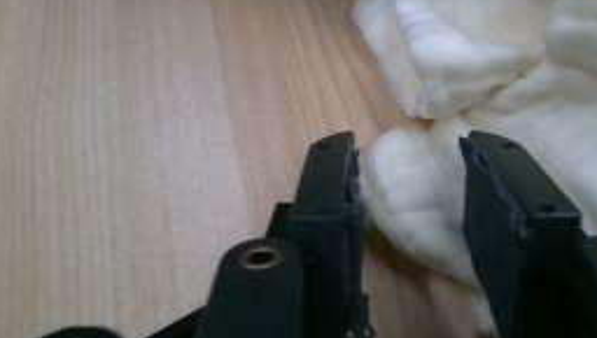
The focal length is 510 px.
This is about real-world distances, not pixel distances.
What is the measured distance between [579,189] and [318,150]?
49 millimetres

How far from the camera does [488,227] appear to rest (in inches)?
3.05

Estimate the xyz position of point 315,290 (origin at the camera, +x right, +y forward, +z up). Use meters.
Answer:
(0.003, 0.072, -0.017)

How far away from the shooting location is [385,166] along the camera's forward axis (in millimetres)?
95

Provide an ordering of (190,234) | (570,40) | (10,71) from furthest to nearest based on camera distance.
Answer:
1. (10,71)
2. (190,234)
3. (570,40)

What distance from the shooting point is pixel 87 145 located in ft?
0.441

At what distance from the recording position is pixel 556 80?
0.312 ft

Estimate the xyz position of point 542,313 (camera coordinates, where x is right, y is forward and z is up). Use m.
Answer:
(0.034, 0.068, -0.020)

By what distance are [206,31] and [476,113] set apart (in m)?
0.079

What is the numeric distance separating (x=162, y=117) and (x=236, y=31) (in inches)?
1.24

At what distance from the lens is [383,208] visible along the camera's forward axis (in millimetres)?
92

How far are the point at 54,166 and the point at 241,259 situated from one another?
8.5cm

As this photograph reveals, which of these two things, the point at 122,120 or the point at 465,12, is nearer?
the point at 465,12

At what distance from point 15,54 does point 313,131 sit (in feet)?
0.294

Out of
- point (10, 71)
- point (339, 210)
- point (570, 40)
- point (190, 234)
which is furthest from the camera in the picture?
point (10, 71)

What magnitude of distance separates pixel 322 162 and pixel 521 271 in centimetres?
3.6

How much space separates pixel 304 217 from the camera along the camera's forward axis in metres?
0.071

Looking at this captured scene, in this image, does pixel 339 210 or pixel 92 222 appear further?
pixel 92 222

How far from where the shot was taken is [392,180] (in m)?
0.094

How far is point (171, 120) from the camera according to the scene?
5.25 inches

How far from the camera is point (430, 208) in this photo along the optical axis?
0.091 m

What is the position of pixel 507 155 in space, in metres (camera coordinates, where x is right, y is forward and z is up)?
(0.036, 0.083, 0.002)

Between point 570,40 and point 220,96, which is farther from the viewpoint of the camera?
point 220,96
